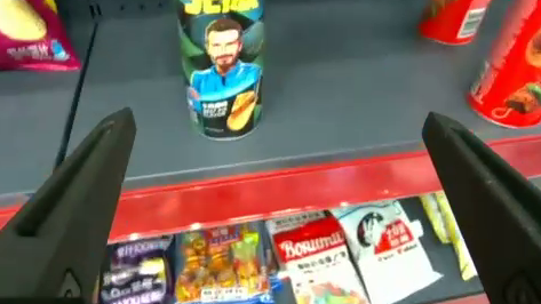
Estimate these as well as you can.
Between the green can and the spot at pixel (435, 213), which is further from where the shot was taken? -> the spot at pixel (435, 213)
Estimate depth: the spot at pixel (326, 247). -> 25.4 inches
